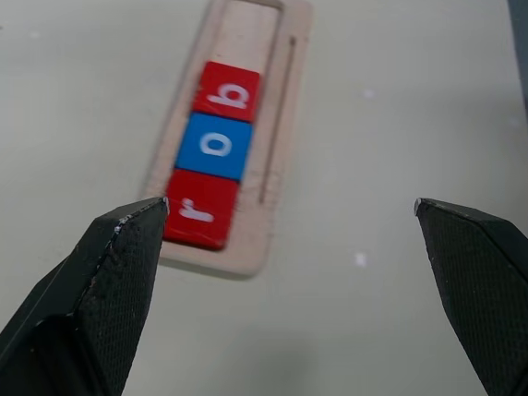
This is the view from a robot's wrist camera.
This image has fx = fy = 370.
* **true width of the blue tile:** 0.031 m
